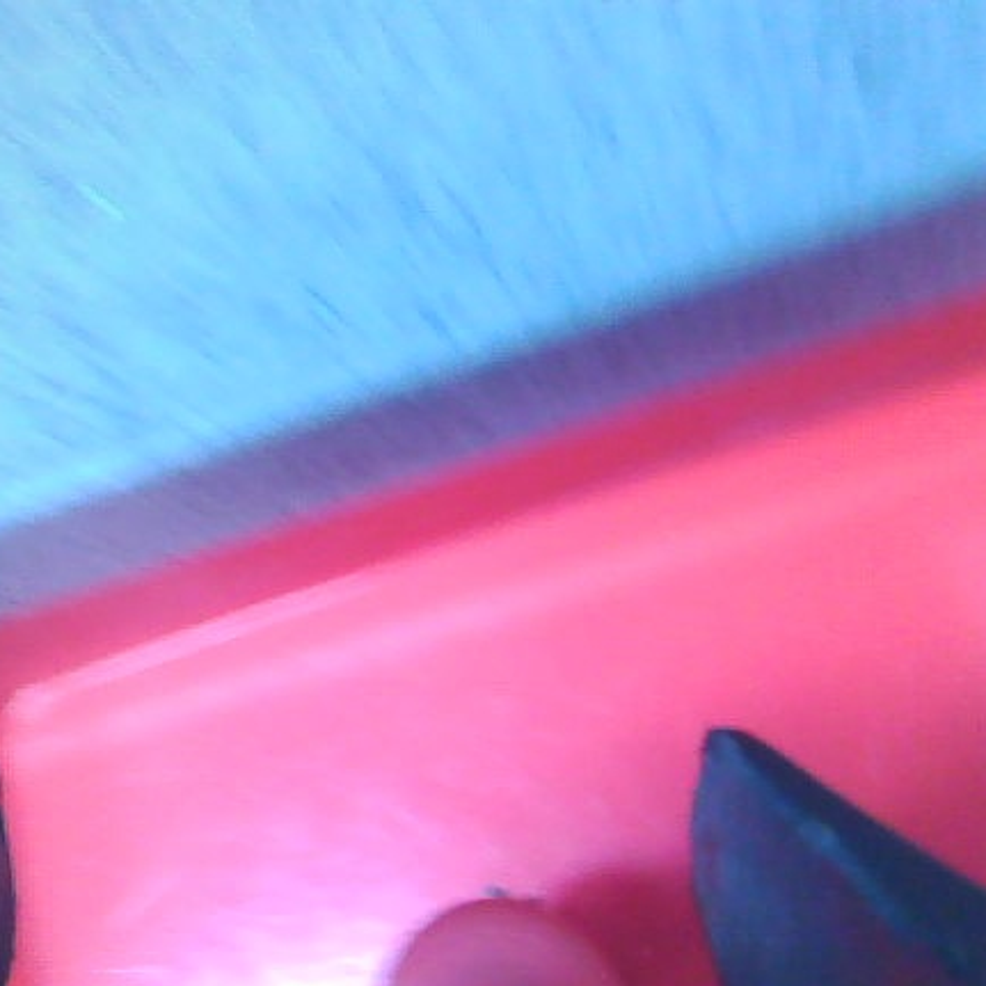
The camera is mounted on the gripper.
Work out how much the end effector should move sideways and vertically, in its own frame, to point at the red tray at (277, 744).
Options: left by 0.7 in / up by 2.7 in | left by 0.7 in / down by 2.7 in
left by 0.7 in / down by 2.7 in

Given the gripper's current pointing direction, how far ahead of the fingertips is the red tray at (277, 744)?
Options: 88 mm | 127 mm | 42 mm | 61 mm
127 mm

